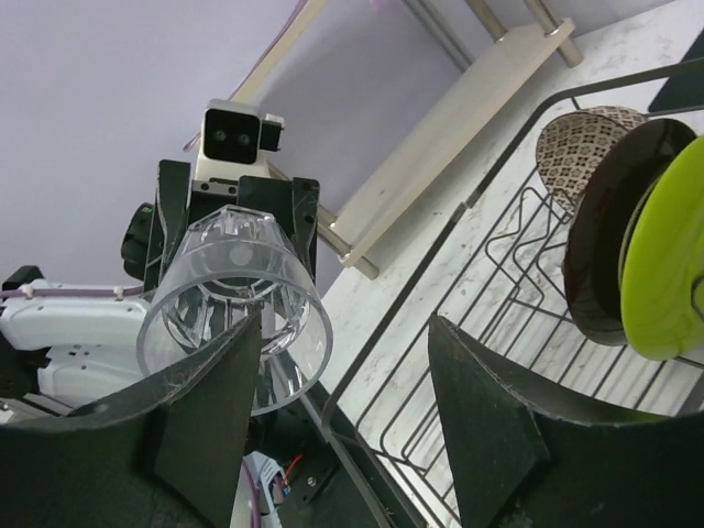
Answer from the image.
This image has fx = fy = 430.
The gripper's remaining advance to be level with the lime-green plate @ <663, 268> is 68 millimetres.
The TCP must translate sideways to align with the lime-green plate @ <663, 268>, by 175 millimetres to the right.
